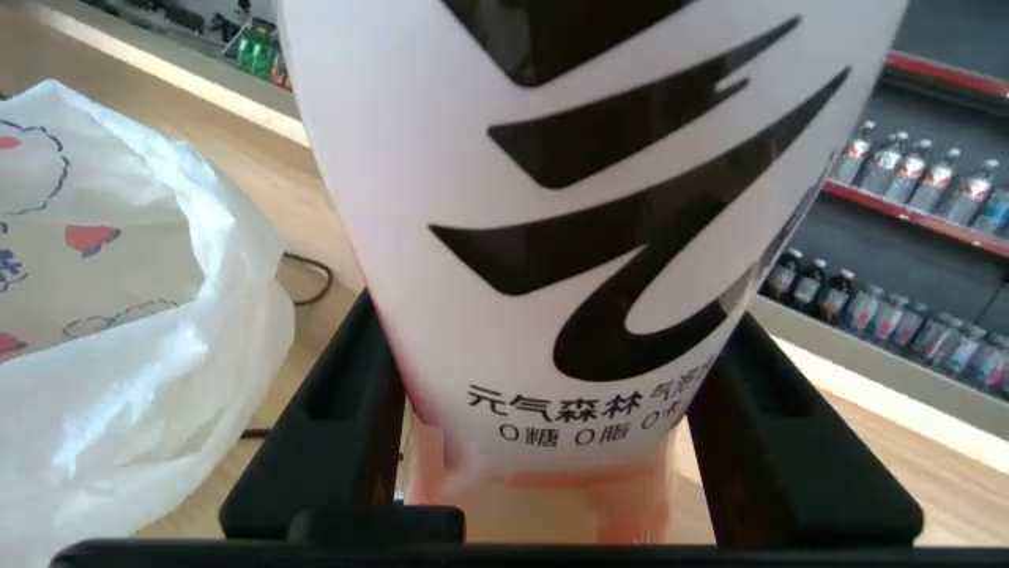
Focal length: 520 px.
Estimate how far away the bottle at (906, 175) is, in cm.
140.9
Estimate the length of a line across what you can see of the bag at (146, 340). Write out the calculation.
True size ≈ 20.7 cm
Edge pixels: (146, 128), (146, 523)
Size in pixels = 523 - 128 = 395 px
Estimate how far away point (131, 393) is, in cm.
20.4
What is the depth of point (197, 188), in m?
0.276
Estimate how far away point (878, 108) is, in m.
1.505
